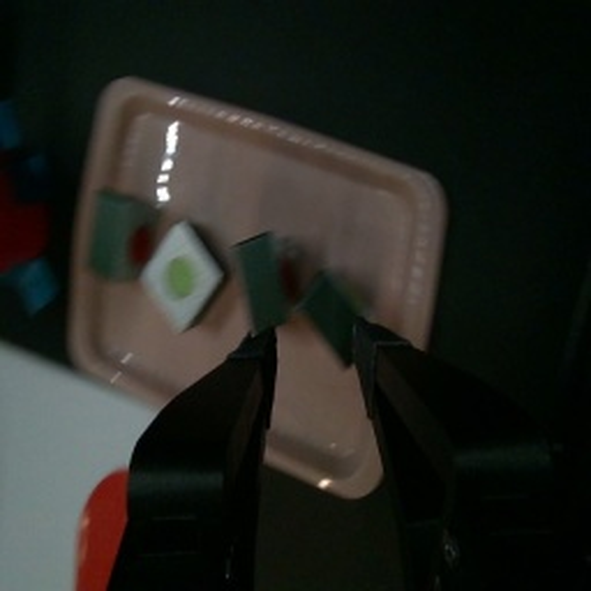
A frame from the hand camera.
Where along the depth axis is pixel column 35, row 84, counting from the camera? 31.0 centimetres
Is it pixel column 354, row 206 or pixel column 227, row 377 that's closer to the camera? pixel column 227, row 377
Work out which of pixel column 467, row 562 and the pink tray seen at column 391, row 208 is closer to the camera. pixel column 467, row 562
What's the distance from my viewpoint to pixel column 123, row 215? 26.2 centimetres
How far is pixel column 151, row 391 from where the picture was taken? 28.5 centimetres
Depth estimate for pixel column 275, row 211, please. 25.1 centimetres
